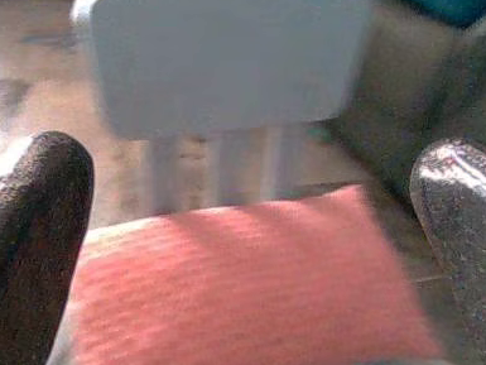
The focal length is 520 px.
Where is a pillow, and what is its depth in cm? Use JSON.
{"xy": [245, 298], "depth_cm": 57.7}
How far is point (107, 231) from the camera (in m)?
0.663
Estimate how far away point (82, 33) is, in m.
0.565
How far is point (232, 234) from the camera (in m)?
0.651
